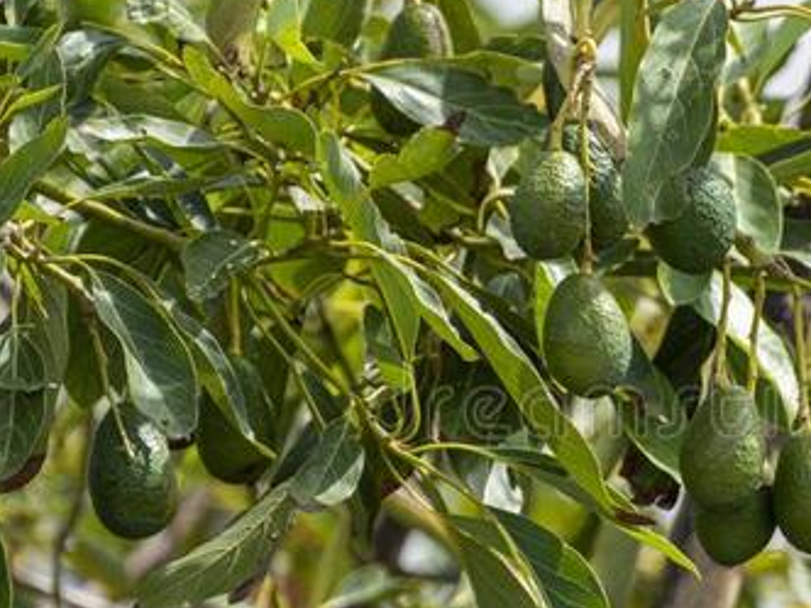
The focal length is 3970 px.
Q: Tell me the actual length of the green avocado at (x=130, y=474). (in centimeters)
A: It's about 9.1 cm long.
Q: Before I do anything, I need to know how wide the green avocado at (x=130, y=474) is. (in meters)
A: 0.059 m wide.
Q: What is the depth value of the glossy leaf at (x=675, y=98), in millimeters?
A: Its depth is about 2601 mm.
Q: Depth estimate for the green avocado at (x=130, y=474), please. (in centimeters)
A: It's about 271.2 cm away.
